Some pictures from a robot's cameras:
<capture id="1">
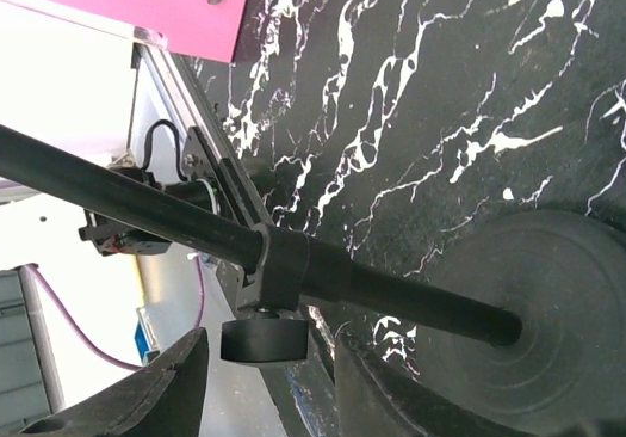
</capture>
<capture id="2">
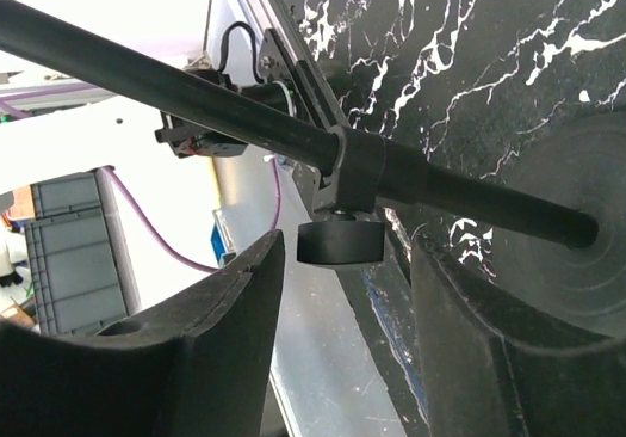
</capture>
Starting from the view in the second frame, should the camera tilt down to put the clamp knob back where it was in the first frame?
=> no
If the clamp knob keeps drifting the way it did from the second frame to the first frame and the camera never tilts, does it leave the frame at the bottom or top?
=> bottom
